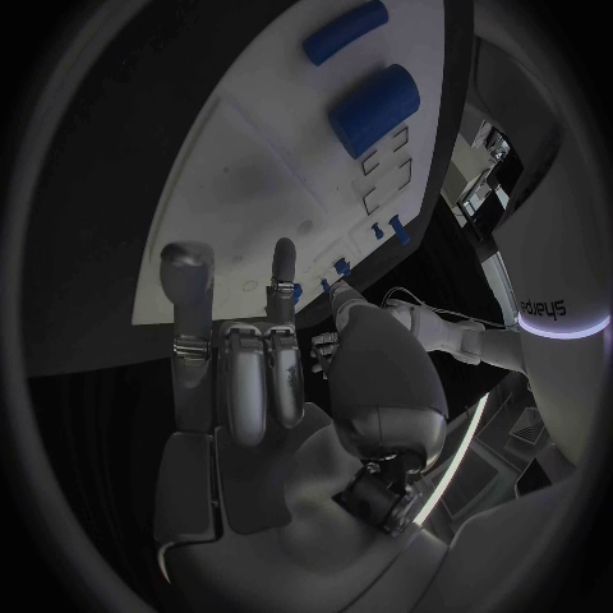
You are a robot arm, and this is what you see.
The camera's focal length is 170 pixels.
The spot at pixel <227, 270> has a depth from the camera of 16.0cm.
Measured from the camera, the spot at pixel <220, 280> is 18.6cm away.
Of the spot at pixel <262, 291> and the spot at pixel <333, 204>, the lower depth value goes to the spot at pixel <333, 204>.
Comparing the spot at pixel <190, 224> and the spot at pixel <326, 183>, the more distant object is the spot at pixel <326, 183>.
The spot at pixel <258, 175> has a depth from the camera of 10.0cm.
In the real scene, the spot at pixel <326, 183> and the spot at pixel <190, 224> are separated by 12.3cm, point to point.
